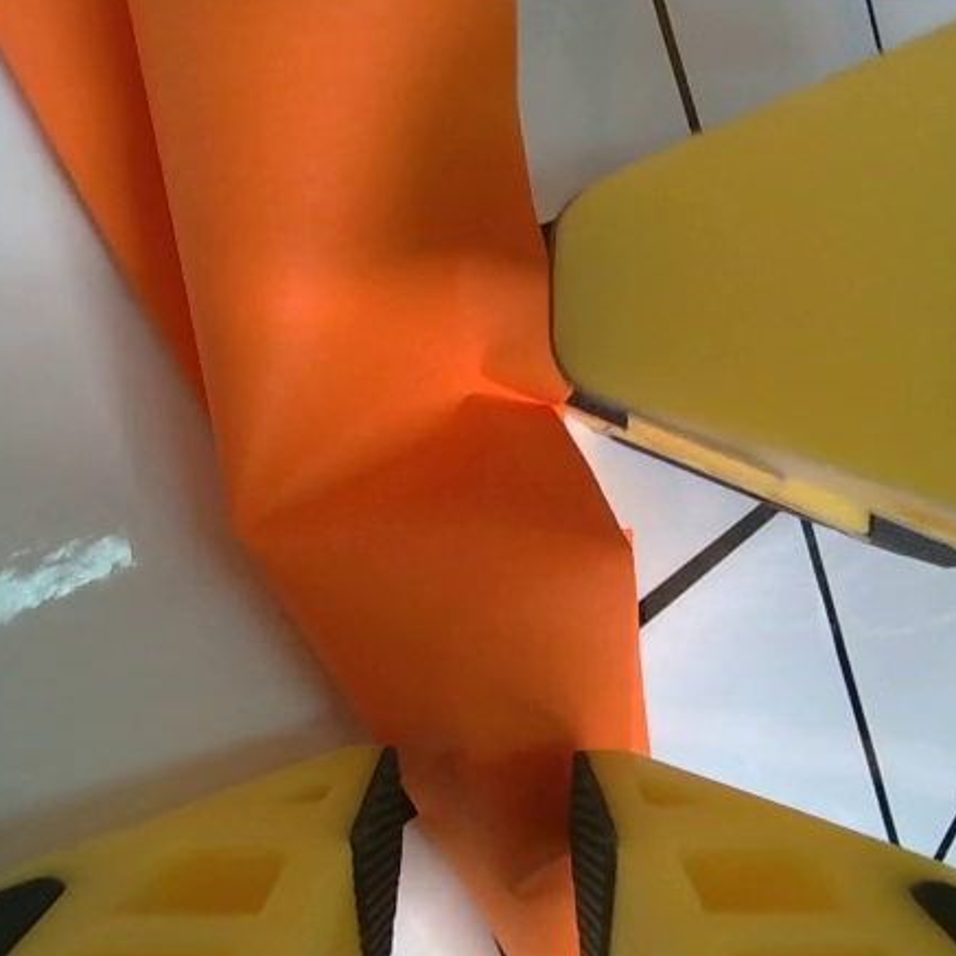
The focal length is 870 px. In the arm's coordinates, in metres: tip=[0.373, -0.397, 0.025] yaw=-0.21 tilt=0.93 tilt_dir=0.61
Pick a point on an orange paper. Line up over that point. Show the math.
Orange paper: pixel (281, 123)
Going straight down, the gripper lands at: (442, 779)
Gap right in the image ≈ -0.028 m
Gap up in the image ≈ 0.066 m
Image right, in the arm's axes = (cos(yaw), sin(yaw)) = (cos(-0.21), sin(-0.21)) = (0.978, -0.208)
Image up, in the arm's axes = (-sin(yaw), cos(yaw)) = (0.208, 0.978)
Move = gap right * image right + gap up * image up = -0.028 * (0.978, -0.208) + 0.066 * (0.208, 0.978) = (-0.014, 0.070) m
Target = tip + move = (0.373, -0.397) + (-0.014, 0.070) = (0.359, -0.327) m
Length of the move = sqrt((-0.014)^2 + 0.070^2) = 0.071 m
Lined up already (within 0.02 m)? 0.071 >= 0.02, so no
